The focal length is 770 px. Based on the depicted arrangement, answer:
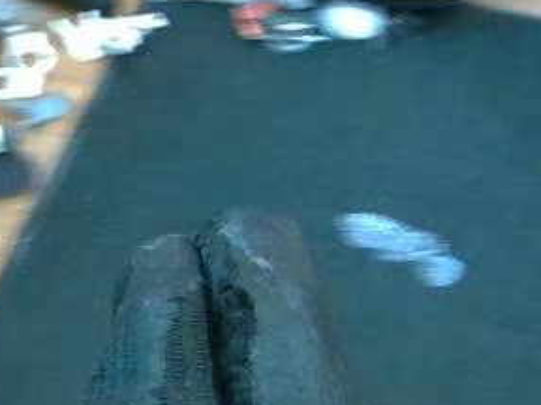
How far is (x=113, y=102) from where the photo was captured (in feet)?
3.61

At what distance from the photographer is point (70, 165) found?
102.1 centimetres

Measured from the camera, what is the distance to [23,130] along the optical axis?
3.431ft

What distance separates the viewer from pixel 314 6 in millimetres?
1246

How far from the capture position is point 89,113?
3.547 ft

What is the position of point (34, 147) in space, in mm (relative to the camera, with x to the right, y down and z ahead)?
(-326, -76, 1030)

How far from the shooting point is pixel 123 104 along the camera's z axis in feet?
3.61

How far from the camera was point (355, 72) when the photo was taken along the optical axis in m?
1.20

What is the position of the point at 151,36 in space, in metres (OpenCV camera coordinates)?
(-0.189, -0.265, 1.192)

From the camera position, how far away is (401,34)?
126.2 cm

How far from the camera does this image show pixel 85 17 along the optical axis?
1.19m

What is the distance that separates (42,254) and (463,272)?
0.52m

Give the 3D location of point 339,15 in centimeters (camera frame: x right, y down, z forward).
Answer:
(10.8, -30.0, 123.1)
